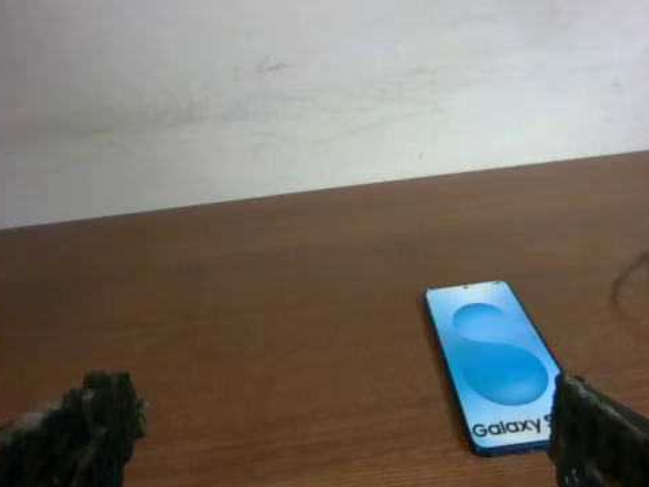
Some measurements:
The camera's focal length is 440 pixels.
Out of the spot at 409,96 and the spot at 272,418, which is closer in? Answer: The spot at 272,418.
Please report the distance between the lens and the white wall at pixel 323,81. Give it in inches. A rough figure will do. Answer: Roughly 22 in.
Report the point-to-point distance between the spot at 409,96 and the white wall at pixel 323,81. Give it in inches. A rough figure will do. Answer: Roughly 4 in.
Quick one: depth of the spot at 338,394, in inches? A rough figure will do. Answer: Roughly 12 in.
Is the spot at 571,179 farther from the camera than the spot at 358,269? Yes or no? Answer: Yes.
How far does the spot at 338,394 sit from the spot at 571,179, in inches? A rough figure will do. Answer: Roughly 17 in.
So how far is the spot at 358,269 from the spot at 507,263, in inches? A rough figure will do. Answer: Roughly 6 in.
How far do you reckon the spot at 50,344 is from the spot at 272,418, in inches? A rough figure will do. Answer: Roughly 9 in.
